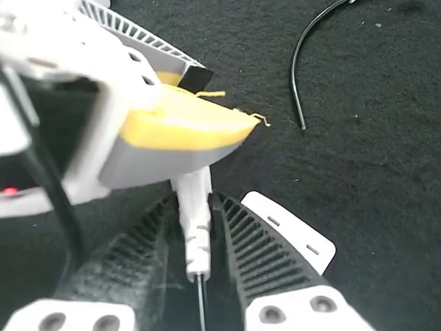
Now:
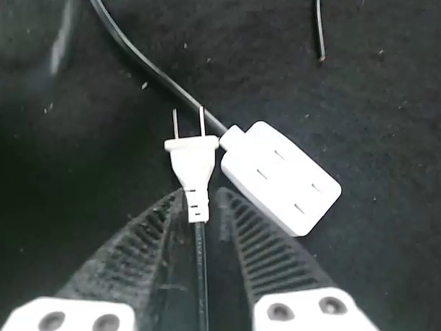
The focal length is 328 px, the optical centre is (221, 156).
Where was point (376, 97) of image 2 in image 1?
[358, 157]
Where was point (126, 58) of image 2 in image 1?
hidden
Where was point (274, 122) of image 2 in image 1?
[266, 189]
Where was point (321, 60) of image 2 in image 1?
[303, 129]
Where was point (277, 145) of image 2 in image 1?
[270, 211]
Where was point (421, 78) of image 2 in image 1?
[397, 136]
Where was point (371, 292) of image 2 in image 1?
out of view
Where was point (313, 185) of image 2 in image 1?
[308, 246]
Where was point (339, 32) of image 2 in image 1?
[315, 103]
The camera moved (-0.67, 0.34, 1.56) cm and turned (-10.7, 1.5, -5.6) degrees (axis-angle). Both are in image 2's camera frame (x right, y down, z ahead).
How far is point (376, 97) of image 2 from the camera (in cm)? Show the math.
Same point in image 1: (358, 157)
Lens distortion: small
With the camera's turn undone = (358, 157) rotated by (10.7, -1.5, 5.6) degrees = (352, 109)
Parallax in x = 352 − 376 = -24 px
Pixels from centre = 352 − 221 = 131 px
Depth = (focal length × move right − pixels from centre × move ahead) ÷ parallax = (328 × (-0.67) − 131 × 1.56) ÷ (-24) = (-219.76 − 204.36) ÷ (-24) = -424.12 ÷ (-24) = 17.7 cm
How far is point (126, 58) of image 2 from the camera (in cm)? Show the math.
Same point in image 1: hidden, so can't triangulate
Depth ≈ 16.9 cm
